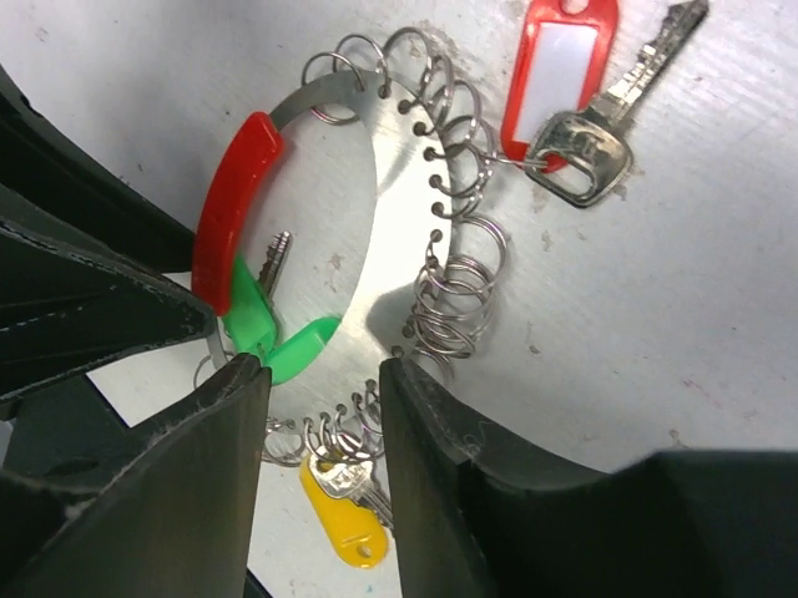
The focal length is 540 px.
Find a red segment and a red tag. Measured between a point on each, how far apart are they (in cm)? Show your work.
Red segment: at (257, 143), depth: about 18.6 cm
Red tag: at (566, 40), depth: about 13.9 cm
Gap in the image plane: about 8.8 cm
Depth gap = 18.6 - 13.9 = 4.7 cm
Straight-line distance = sqrt(gap in the image plane^2 + depth gap^2) = sqrt(8.8^2 + 4.7^2) = 10.0 cm
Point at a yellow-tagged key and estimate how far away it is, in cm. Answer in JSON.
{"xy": [353, 528], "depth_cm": 20.9}
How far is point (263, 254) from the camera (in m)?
0.208
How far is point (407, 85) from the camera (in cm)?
16.5
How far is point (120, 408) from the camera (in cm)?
27.9
